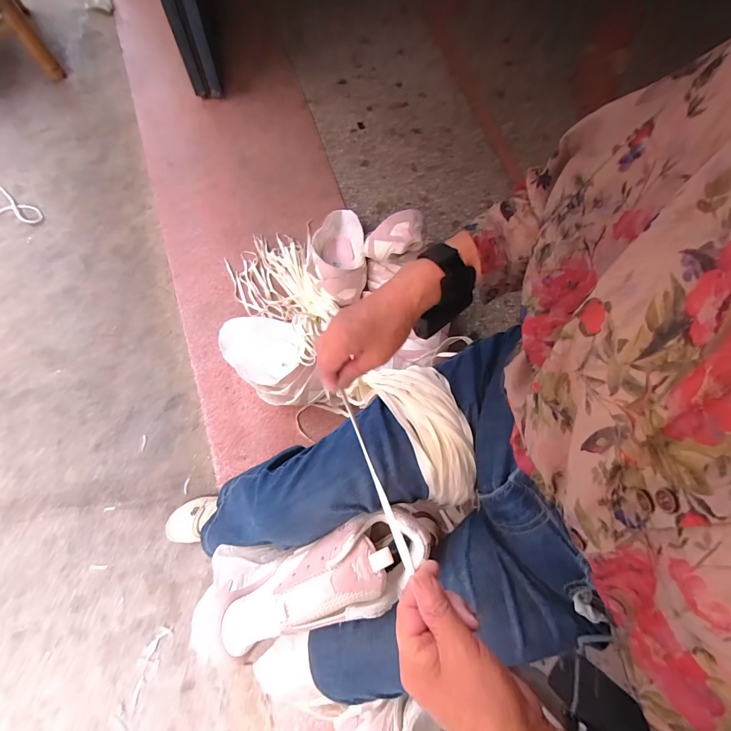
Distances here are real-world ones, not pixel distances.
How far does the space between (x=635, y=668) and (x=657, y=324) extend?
207mm

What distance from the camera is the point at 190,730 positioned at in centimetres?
69.5

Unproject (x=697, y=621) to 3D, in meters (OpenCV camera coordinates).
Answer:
(0.159, 0.122, 0.167)

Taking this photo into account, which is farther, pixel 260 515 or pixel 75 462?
pixel 75 462

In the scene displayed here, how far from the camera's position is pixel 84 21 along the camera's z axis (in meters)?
1.132

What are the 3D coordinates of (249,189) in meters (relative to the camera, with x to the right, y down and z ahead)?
(-0.340, -0.517, 1.029)

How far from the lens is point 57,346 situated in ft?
2.865

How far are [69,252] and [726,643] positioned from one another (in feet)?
4.336

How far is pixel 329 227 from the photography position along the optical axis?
0.953m

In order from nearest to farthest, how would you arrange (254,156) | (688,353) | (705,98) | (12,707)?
1. (688,353)
2. (705,98)
3. (12,707)
4. (254,156)

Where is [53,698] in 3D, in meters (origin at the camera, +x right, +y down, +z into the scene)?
(-0.622, 0.664, 0.699)

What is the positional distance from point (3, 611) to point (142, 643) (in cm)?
32.0

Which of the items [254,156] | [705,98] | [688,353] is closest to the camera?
[688,353]

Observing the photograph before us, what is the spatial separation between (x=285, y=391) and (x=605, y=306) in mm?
648

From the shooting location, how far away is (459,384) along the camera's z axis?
41.9 cm

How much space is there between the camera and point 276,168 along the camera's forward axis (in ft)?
3.456

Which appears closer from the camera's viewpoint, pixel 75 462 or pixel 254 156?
pixel 75 462

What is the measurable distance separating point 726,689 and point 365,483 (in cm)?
28.3

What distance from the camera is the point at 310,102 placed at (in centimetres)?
112.1

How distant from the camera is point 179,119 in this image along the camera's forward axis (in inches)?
41.16

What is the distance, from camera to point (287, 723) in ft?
2.286

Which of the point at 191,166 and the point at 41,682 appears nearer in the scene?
the point at 41,682

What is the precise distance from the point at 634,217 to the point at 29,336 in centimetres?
119.7
